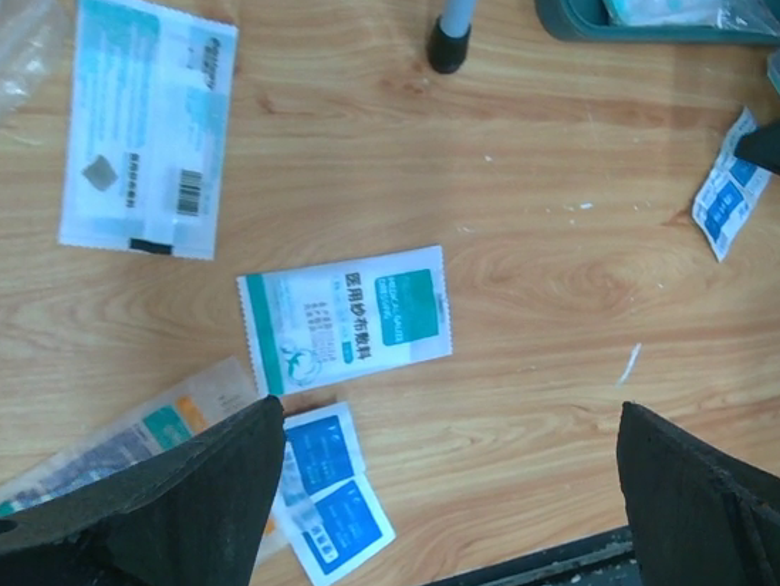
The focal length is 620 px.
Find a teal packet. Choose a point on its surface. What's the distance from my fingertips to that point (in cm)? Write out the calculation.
Where the fingertips would meet: pixel (447, 415), depth: about 14.9 cm
Teal packet: pixel (347, 319), depth: about 30.5 cm
Forward = object depth - fingertip depth = 30.5 - 14.9 = 15.6 cm
Right of the fingertips: about -5.1 cm
Down from the fingertips: about -2.9 cm
Straight-line distance = sqrt(forward^2 + right^2 + down^2) = sqrt(15.6^2 + (-5.1)^2 + (-2.9)^2) = 16.7 cm
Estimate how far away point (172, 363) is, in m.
0.275
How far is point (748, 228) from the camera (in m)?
0.425
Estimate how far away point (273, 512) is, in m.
0.299
